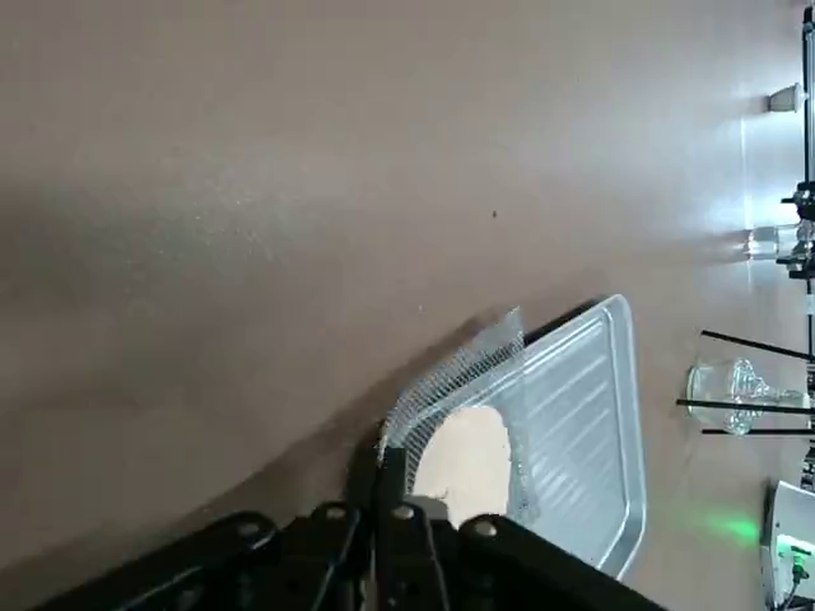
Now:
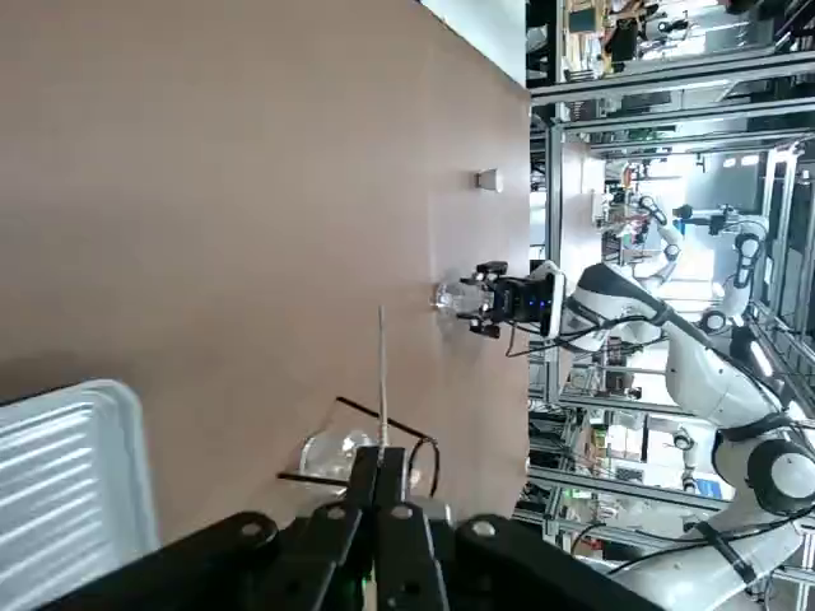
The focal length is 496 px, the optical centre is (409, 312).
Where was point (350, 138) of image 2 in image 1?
[698, 66]
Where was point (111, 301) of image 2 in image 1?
[603, 228]
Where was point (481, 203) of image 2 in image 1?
[776, 127]
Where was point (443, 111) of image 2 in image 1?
[747, 26]
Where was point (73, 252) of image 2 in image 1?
[588, 185]
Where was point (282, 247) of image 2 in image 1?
[671, 180]
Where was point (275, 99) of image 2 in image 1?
[662, 33]
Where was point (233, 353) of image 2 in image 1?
[653, 280]
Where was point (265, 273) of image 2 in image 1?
[664, 205]
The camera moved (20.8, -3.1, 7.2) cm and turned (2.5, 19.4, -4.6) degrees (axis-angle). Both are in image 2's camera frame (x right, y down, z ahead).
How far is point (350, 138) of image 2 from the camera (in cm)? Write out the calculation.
Same point in image 1: (698, 66)
Lens distortion: small
Without the rotation = (698, 66) rotated by (-2.5, -19.4, 4.6) degrees = (516, 135)
Disparity in x = 516 − 350 = 166 px
Pixels from centre = 516 − 409 = 107 px
Depth = (focal length × move right − pixels from centre × move ahead) ÷ disparity = (496 × 20.8 − 107 × 7.2) ÷ 166 = (10316.8 − 770.4) ÷ 166 = 9546.4 ÷ 166 = 57.5 cm
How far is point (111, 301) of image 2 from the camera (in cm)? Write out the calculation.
Same point in image 1: (603, 228)
Lens distortion: small
Without the rotation = (603, 228) rotated by (-2.5, -19.4, 4.6) degrees = (430, 263)
Disparity in x = 430 − 111 = 319 px
Pixels from centre = 430 − 409 = 21 px
Depth = (focal length × move right − pixels from centre × move ahead) ÷ disparity = (496 × 20.8 − 21 × 7.2) ÷ 319 = (10316.8 − 151.2) ÷ 319 = 10165.6 ÷ 319 = 31.9 cm
